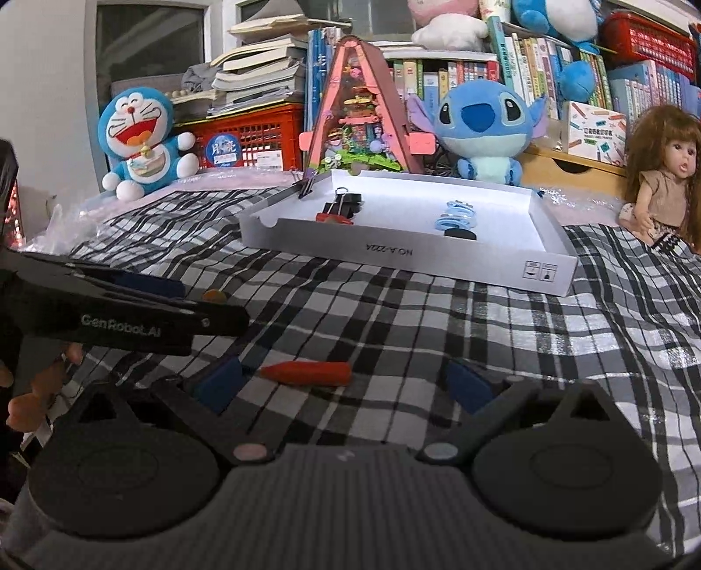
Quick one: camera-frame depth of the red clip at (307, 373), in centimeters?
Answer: 16 cm.
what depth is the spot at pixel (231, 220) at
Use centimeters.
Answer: 36 cm.
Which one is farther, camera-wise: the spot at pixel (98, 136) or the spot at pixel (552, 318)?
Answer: The spot at pixel (98, 136).
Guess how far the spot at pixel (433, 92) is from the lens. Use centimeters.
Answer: 52 cm.
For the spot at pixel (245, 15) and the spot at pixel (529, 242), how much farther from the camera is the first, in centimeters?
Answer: 40 cm.
